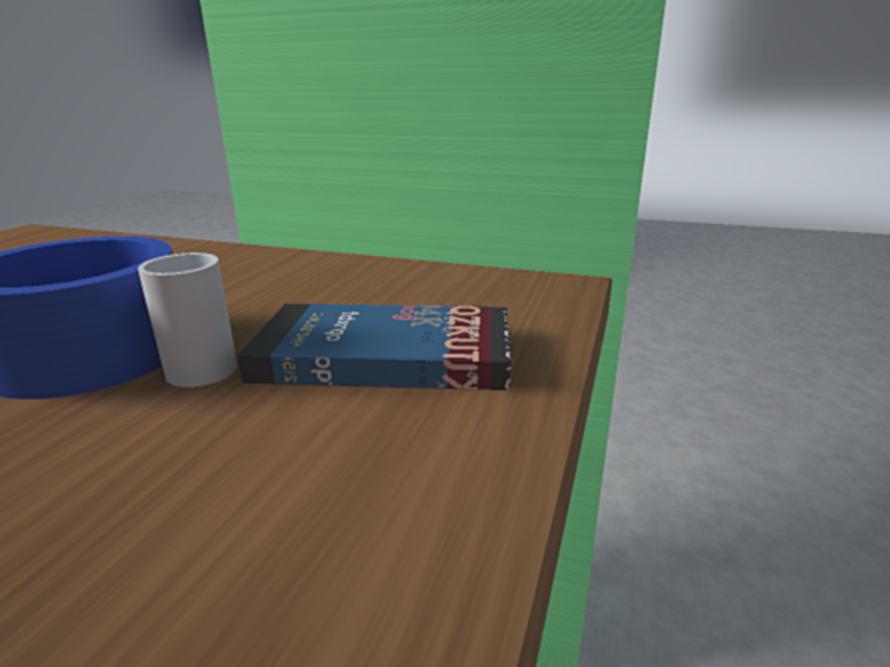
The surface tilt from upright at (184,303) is 0°.
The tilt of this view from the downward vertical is 66°.
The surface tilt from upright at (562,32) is 0°.
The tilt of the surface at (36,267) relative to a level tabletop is 90°.
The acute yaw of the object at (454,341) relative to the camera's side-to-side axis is 4°.
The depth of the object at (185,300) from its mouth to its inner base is 1.9 inches.
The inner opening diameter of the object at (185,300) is 1.1 inches.
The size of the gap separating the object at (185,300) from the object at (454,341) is 0.3 inches.
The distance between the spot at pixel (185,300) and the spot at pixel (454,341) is 4.6 inches.
